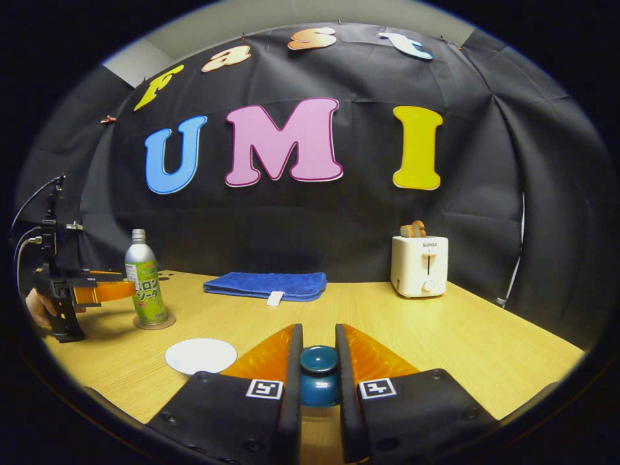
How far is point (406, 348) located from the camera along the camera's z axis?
0.244m

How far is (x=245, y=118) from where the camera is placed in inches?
23.89

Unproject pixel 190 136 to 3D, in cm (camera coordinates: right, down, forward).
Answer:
(-47.4, -43.3, 63.6)

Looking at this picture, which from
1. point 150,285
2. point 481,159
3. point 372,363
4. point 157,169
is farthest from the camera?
point 157,169

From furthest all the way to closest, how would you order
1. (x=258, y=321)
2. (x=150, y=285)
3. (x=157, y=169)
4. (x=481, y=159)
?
1. (x=157, y=169)
2. (x=481, y=159)
3. (x=258, y=321)
4. (x=150, y=285)

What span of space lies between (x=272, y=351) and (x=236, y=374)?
0.032 m

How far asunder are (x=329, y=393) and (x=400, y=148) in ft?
2.243

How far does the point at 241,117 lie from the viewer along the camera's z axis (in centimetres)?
60.7

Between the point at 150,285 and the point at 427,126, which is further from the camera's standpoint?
the point at 427,126

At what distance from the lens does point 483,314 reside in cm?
28.7

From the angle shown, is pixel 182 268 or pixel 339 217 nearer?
pixel 339 217

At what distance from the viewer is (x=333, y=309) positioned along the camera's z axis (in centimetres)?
45.9

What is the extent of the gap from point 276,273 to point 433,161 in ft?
2.282

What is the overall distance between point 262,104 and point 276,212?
1.500ft

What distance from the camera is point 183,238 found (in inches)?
29.06

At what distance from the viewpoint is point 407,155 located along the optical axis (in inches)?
21.80

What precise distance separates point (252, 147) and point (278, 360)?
700 millimetres

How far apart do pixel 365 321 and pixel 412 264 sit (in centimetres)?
20.4

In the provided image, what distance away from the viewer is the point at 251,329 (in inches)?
13.67

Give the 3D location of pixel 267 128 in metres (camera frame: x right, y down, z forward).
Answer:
(-0.145, -0.399, 0.606)

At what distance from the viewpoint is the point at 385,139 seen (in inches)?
22.04

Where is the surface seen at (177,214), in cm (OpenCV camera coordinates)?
(-53.8, -8.5, 71.6)

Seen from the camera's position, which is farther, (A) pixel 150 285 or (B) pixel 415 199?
(B) pixel 415 199
